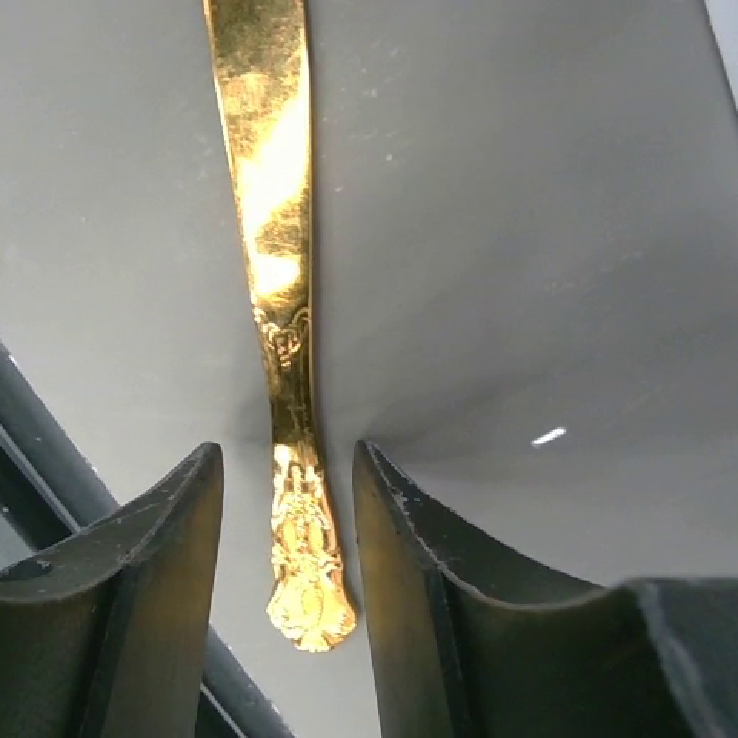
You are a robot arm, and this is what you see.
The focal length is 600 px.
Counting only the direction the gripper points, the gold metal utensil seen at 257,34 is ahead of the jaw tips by 4.2cm.
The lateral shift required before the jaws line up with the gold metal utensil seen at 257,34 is 0.5cm left.
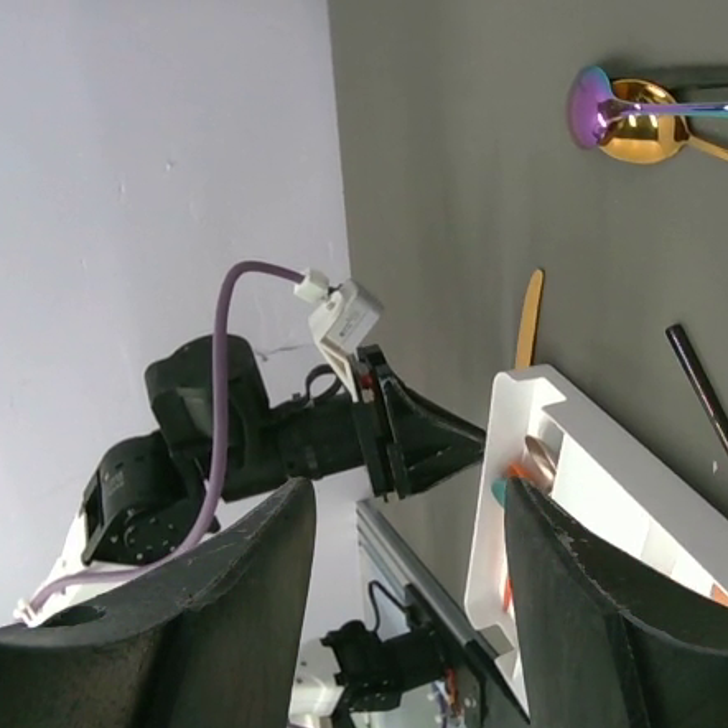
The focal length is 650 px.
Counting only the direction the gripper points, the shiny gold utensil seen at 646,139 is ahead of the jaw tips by 22.9cm.
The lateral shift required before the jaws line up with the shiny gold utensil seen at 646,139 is 11.6cm right.
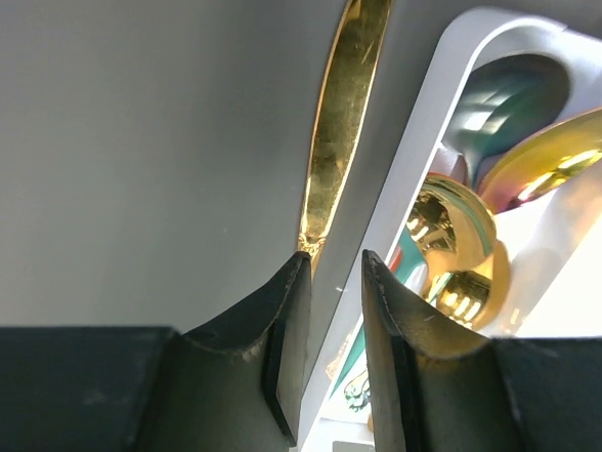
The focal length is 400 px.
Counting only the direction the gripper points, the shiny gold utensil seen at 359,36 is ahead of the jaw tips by 6.5cm.
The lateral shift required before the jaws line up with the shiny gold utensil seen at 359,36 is 0.9cm right.
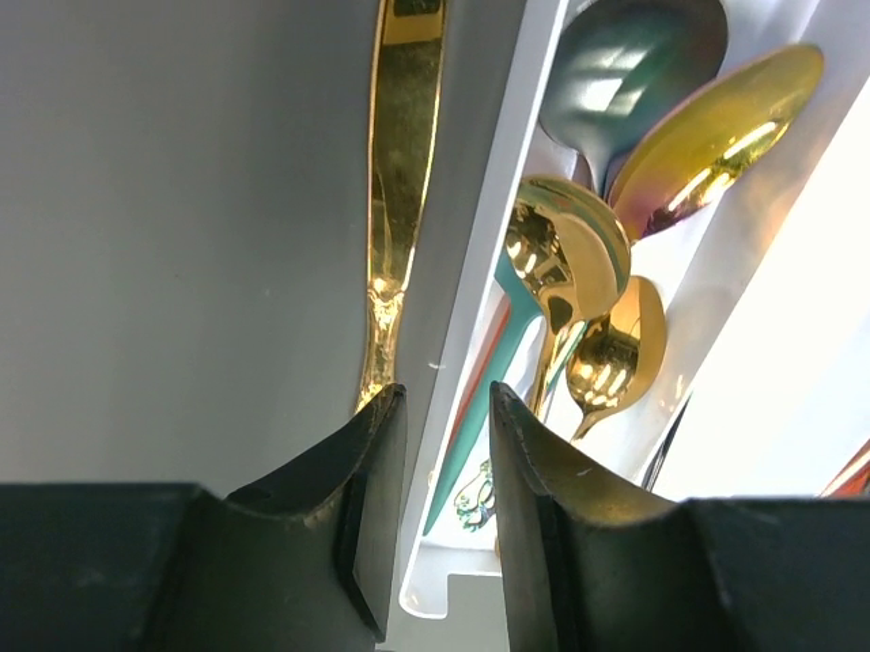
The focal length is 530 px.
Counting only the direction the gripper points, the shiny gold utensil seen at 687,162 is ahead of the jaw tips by 4.6cm.
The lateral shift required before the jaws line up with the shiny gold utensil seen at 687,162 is 6.5cm right.
